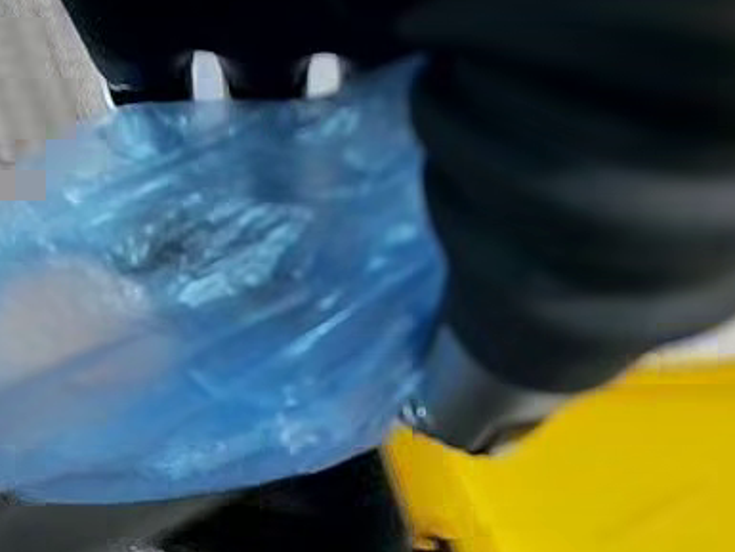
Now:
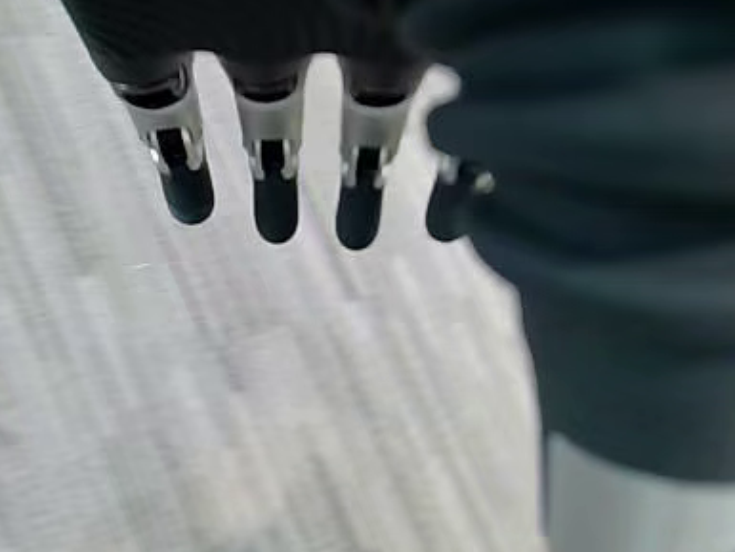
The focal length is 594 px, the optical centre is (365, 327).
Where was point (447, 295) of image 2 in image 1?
hidden
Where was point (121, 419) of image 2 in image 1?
out of view
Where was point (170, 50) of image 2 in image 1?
on the gripper
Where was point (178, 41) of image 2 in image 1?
on the gripper
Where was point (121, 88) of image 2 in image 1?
on the gripper
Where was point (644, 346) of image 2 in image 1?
on the gripper
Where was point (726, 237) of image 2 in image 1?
on the gripper
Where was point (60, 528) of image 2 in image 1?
out of view
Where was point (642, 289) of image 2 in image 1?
on the gripper
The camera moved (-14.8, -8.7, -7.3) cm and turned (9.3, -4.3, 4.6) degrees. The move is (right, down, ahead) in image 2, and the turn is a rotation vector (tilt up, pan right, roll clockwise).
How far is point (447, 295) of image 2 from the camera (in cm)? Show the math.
In image 1: hidden, so can't triangulate
Estimated depth ≈ 92.1 cm
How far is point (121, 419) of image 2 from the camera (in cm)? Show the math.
In image 1: out of view, so can't triangulate
Estimated depth ≈ 60.3 cm
